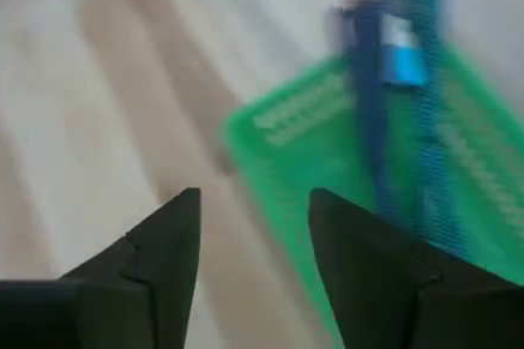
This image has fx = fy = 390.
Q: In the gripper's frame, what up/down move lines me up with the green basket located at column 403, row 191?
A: 3.4 cm down
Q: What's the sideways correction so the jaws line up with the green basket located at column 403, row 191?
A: 7.8 cm right
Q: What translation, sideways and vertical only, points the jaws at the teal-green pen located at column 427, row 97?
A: 8.3 cm right and 1.0 cm up
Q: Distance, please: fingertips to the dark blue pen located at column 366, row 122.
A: roughly 9.0 cm
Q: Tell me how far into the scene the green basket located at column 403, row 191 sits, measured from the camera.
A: roughly 18.5 cm
